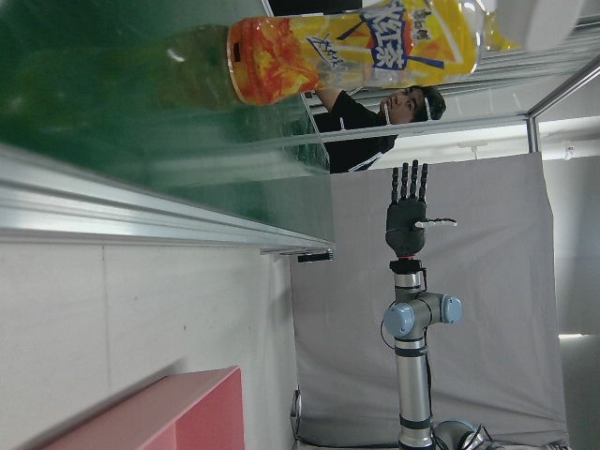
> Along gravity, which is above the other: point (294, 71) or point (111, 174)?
point (294, 71)
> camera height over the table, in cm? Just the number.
8.9
